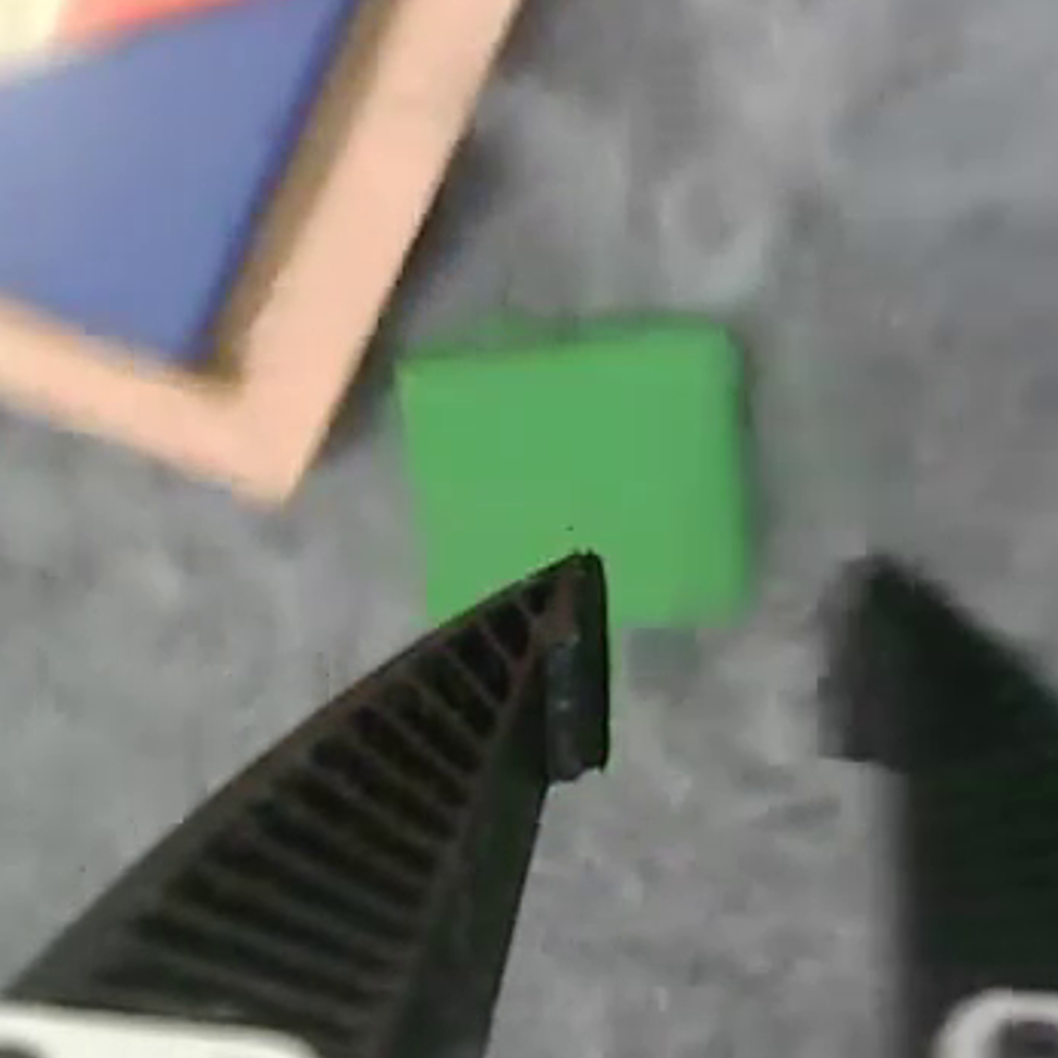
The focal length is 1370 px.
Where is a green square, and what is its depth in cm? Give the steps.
Position in the image: (580, 464)
Edges: (407, 482), (751, 469)
Size in the image = √((751 - 407)² + (482 - 469)²) = 344 px
Actual size ≈ 3.8 cm
Depth = focal length × actual size / size in the image = 1370 × 3.8 / 344 = 15.1 cm
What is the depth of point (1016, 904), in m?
0.09
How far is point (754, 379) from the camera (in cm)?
15.6
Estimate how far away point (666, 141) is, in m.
0.15
